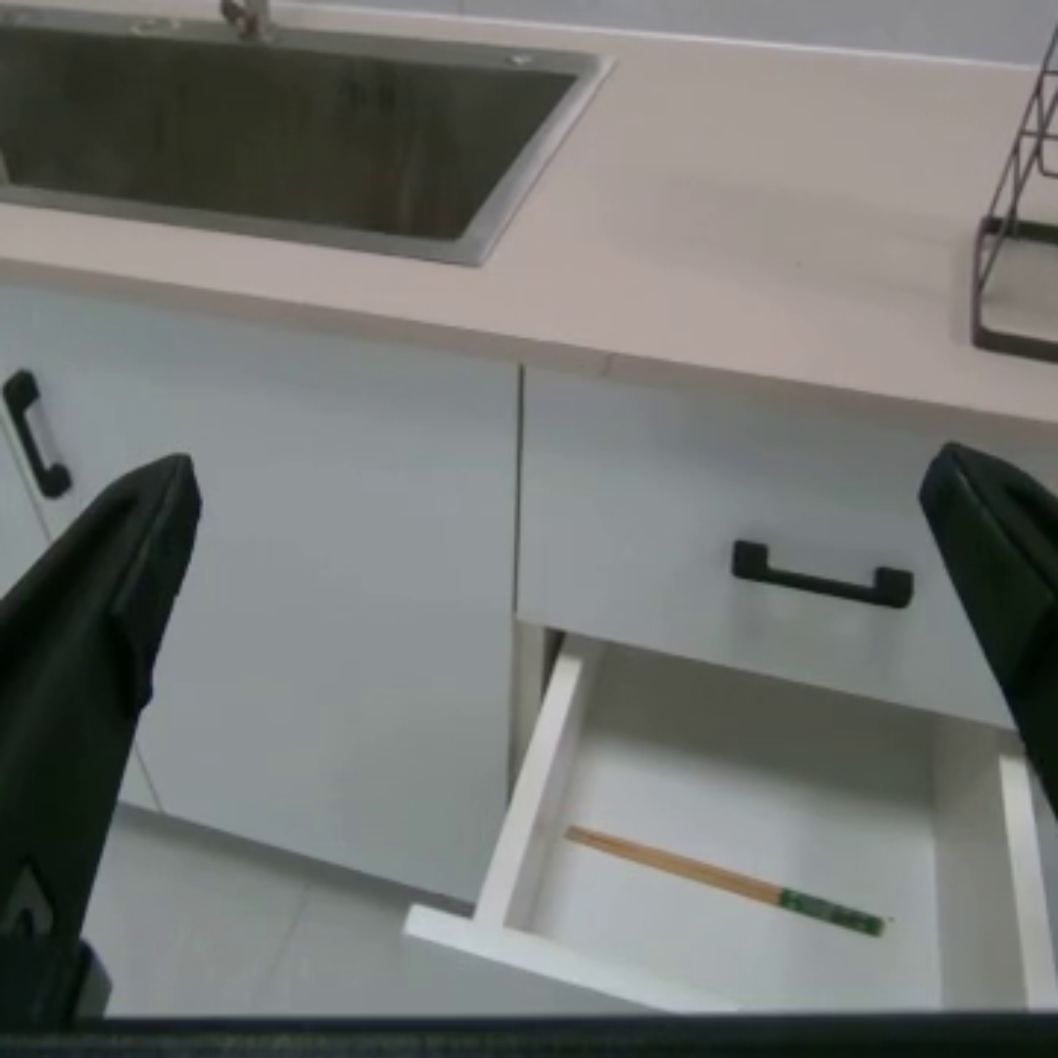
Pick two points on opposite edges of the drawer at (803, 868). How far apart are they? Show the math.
Physical size ≈ 32.4 cm
Opposite edges: (513, 805), (1044, 921)
Size in the image = sqrt((1044 - 513)^2 + (921 - 805)^2) = 544 px
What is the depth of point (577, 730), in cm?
75.3
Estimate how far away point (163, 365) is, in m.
0.61
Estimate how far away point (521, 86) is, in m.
0.85
